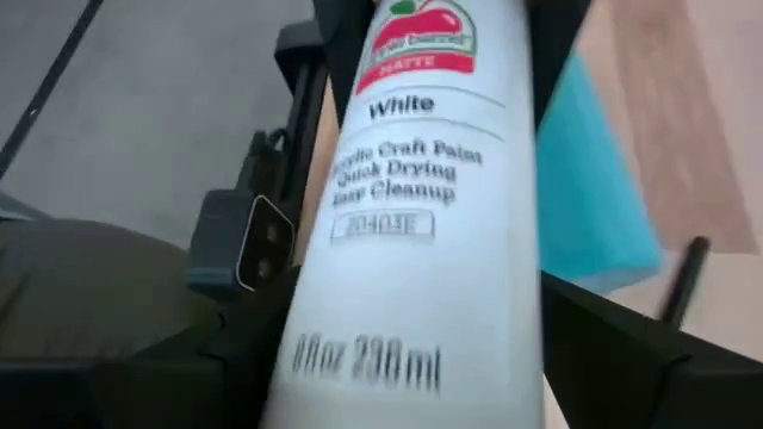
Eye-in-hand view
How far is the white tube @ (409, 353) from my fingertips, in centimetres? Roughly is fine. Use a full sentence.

Right now, the white tube @ (409, 353) is 5 centimetres from the gripper tips.

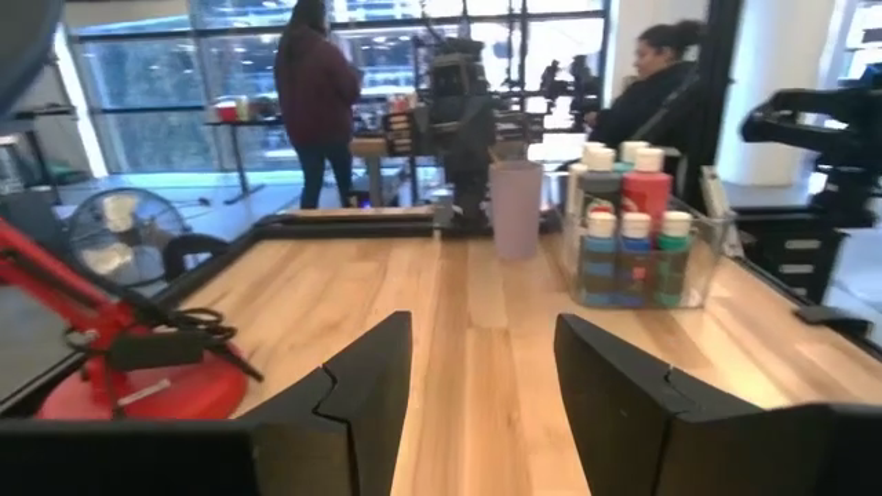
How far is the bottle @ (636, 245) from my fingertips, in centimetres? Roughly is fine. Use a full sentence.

Right now, the bottle @ (636, 245) is 41 centimetres from the gripper tips.

